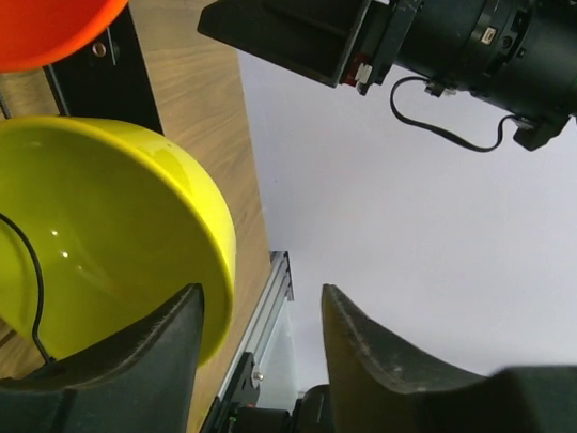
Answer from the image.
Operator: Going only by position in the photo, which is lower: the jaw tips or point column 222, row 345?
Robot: Point column 222, row 345
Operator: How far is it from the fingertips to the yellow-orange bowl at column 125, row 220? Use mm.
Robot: About 79 millimeters
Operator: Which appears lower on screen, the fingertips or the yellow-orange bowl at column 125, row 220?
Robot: The fingertips
